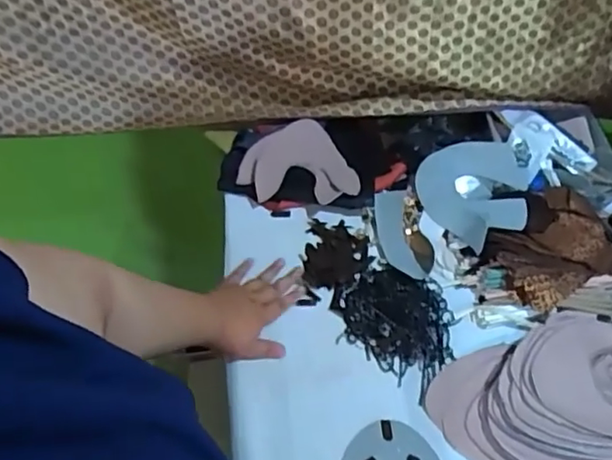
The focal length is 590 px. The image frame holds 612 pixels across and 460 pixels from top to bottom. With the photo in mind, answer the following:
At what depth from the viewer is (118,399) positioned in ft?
0.920

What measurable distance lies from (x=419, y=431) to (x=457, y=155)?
43.4 cm

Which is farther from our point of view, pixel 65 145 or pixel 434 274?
pixel 65 145

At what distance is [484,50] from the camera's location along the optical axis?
3.085 ft

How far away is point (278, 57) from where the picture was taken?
97.5 centimetres

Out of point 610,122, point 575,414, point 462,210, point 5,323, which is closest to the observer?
point 5,323

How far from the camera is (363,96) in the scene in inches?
42.25

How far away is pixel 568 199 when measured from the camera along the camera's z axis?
0.900 meters

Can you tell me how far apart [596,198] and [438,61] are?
344mm

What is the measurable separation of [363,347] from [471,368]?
0.145 metres

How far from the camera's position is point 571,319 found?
81.0 cm

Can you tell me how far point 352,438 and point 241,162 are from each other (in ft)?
1.487

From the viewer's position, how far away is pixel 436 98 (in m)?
1.035

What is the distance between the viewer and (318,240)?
35.47 inches

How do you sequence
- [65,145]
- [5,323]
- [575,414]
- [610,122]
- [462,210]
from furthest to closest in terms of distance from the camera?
[610,122] → [65,145] → [462,210] → [575,414] → [5,323]

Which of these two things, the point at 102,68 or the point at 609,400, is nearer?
the point at 609,400

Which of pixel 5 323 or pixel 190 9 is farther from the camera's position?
pixel 190 9

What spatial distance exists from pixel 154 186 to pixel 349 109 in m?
0.414

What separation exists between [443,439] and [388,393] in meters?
0.087

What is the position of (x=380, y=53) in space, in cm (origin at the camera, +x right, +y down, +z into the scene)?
(11.9, -28.3, 93.8)

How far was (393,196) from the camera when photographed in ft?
3.117

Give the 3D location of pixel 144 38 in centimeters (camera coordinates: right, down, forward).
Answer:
(-26.9, -31.9, 97.7)

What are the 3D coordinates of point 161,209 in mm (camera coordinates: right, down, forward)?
(-296, -42, 1196)
